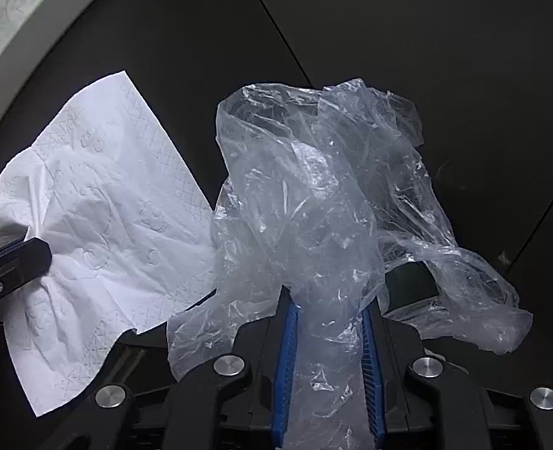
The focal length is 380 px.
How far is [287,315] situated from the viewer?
0.098m

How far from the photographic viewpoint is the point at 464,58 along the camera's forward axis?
0.696 ft

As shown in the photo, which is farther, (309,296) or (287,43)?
(287,43)

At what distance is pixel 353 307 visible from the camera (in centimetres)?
10.2

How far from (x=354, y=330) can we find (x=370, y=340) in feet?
0.041

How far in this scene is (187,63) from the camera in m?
0.363

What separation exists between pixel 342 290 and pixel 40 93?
0.314 meters

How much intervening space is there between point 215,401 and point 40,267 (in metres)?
0.161

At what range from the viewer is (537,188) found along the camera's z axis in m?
0.275

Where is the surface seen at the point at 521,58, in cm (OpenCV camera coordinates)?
(13.6, -9.4, 16.8)

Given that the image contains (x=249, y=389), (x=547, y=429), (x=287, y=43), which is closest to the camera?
(x=547, y=429)

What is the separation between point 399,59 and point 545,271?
1.147ft

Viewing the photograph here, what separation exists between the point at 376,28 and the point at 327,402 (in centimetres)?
26.4

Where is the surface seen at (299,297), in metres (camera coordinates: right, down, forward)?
(0.006, 0.020, 0.102)

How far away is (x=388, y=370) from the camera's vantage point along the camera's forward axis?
7.7 cm

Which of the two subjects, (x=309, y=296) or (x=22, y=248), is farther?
(x=22, y=248)

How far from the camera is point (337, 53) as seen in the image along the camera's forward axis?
0.354 m

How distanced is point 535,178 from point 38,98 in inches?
17.04

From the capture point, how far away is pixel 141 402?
0.245 ft

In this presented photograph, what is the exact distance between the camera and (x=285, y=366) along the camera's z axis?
0.266ft

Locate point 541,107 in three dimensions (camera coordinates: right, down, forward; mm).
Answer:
(165, -73, 189)

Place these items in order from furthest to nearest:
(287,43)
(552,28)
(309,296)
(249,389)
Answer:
(287,43) > (552,28) > (309,296) > (249,389)

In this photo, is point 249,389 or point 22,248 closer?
point 249,389
